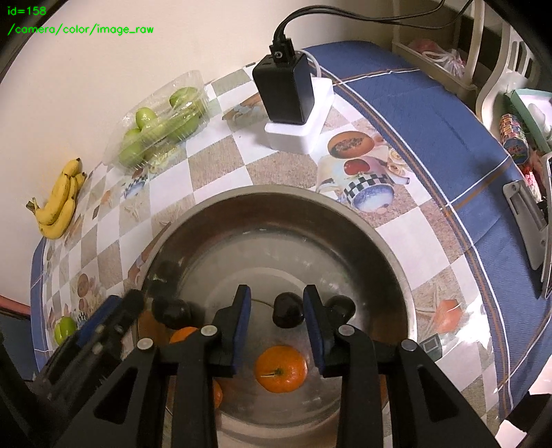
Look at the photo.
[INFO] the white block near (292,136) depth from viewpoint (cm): 19
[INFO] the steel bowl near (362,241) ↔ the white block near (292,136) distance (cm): 12
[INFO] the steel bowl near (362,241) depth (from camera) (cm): 14
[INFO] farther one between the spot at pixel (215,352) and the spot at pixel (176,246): spot at pixel (176,246)
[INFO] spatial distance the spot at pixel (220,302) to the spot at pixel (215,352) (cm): 11
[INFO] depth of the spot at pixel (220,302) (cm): 18
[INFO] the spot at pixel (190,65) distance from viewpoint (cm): 27
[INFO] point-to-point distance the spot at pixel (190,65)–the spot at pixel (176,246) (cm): 35
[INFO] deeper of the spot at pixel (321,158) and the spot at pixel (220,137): spot at pixel (220,137)
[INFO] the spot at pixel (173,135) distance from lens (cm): 25
